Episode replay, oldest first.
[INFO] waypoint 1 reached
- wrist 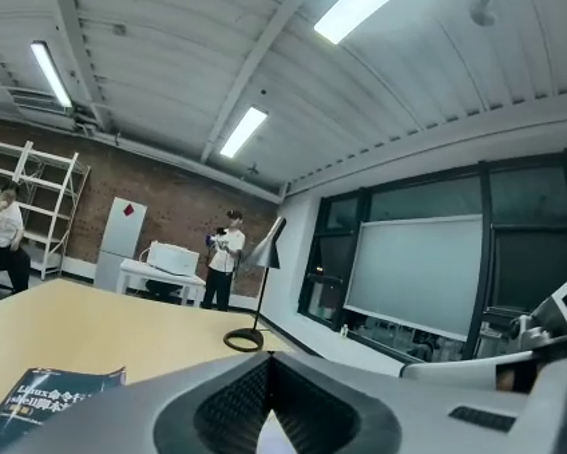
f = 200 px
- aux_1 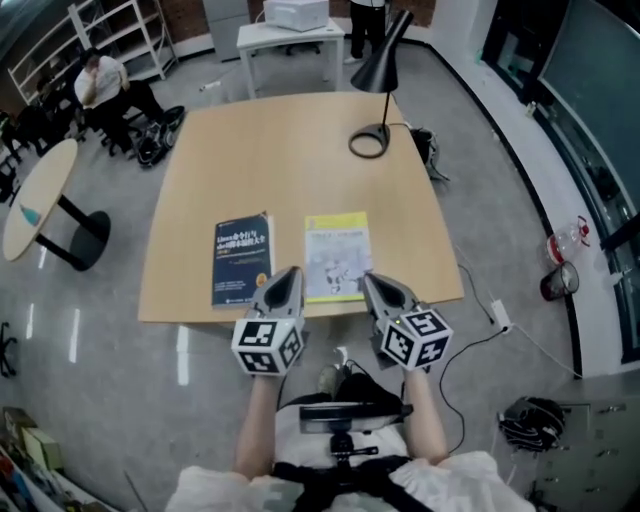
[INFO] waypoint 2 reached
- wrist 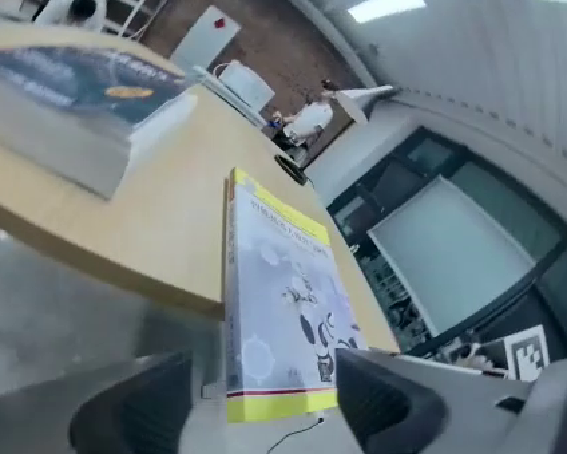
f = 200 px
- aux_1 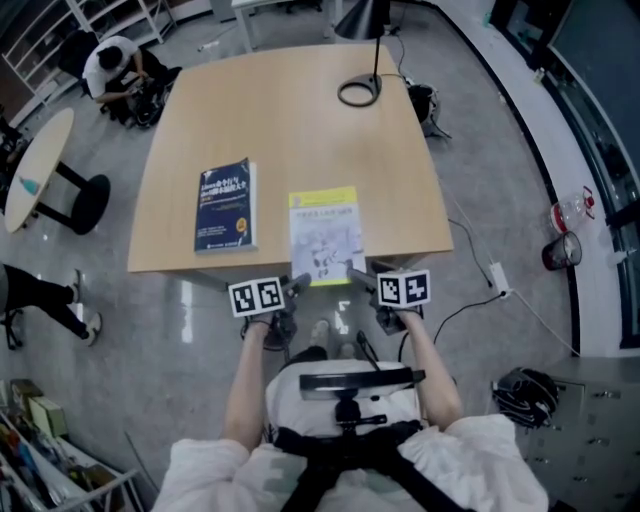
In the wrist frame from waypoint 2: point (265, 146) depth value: 0.71 metres
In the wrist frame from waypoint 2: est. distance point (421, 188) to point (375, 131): 1.35 metres
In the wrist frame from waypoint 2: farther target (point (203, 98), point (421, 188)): Point (421, 188)
